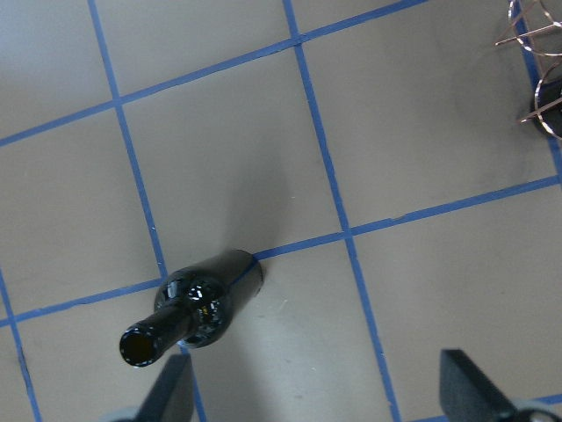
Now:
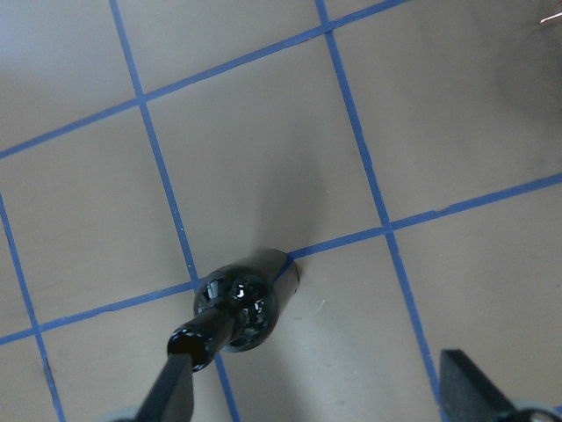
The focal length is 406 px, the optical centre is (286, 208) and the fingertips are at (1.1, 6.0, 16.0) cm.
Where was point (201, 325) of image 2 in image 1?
[153, 324]
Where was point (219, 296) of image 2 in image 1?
[177, 296]
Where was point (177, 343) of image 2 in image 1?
[128, 340]
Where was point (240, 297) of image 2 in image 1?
[197, 297]
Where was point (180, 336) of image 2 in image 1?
[131, 334]
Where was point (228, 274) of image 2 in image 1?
[188, 275]
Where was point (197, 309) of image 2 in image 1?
[156, 306]
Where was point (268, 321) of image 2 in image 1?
[223, 319]
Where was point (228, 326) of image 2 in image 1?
[184, 324]
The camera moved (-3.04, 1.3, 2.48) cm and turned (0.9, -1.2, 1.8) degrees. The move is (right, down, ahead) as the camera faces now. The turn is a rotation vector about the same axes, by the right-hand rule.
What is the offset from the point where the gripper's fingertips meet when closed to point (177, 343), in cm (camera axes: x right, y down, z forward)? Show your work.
Same point in image 1: (128, 340)
Lens distortion: small
Without the rotation = (128, 340) rotated by (-0.9, 1.2, -1.8) degrees = (141, 351)
Parallax in x = 141 - 177 = -36 px
Pixels from centre = 141 - 286 = -145 px
Depth = (focal length · move right - pixels from centre · move ahead) / parallax = (406 · (-3.04) - (-145) · 2.48) / (-36) = (-1234.24 - (-359.6)) / (-36) = -874.64 / (-36) = 24.3 cm
Right of the camera = (x - centre x) · depth / focal length = (177 - 286) · 24.3 / 406 = -6.5 cm
Down from the camera = (y - centre y) · depth / focal length = (343 - 208) · 24.3 / 406 = 8.1 cm
Offset = (right, down, depth) - fingertips = (-6.5, 8.1, 24.3) - (1.1, 6.0, 16.0) = (-7.6, 2.1, 8.3) cm
Between the fingers? no
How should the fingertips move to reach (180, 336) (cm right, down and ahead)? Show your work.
Same point in image 1: (131, 334)
Lens distortion: small
Without the rotation = (131, 334) rotated by (-0.9, 1.2, -1.8) degrees = (144, 345)
Parallax in x = 144 - 180 = -36 px
Pixels from centre = 144 - 286 = -142 px
Depth = (focal length · move right - pixels from centre · move ahead) / parallax = (406 · (-3.04) - (-142) · 2.48) / (-36) = (-1234.24 - (-352.16)) / (-36) = -882.08 / (-36) = 24.5 cm
Right of the camera = (x - centre x) · depth / focal length = (180 - 286) · 24.5 / 406 = -6.4 cm
Down from the camera = (y - centre y) · depth / focal length = (336 - 208) · 24.5 / 406 = 7.7 cm
Offset = (right, down, depth) - fingertips = (-6.4, 7.7, 24.5) - (1.1, 6.0, 16.0) = (-7.5, 1.7, 8.5) cm
Between the fingers? no
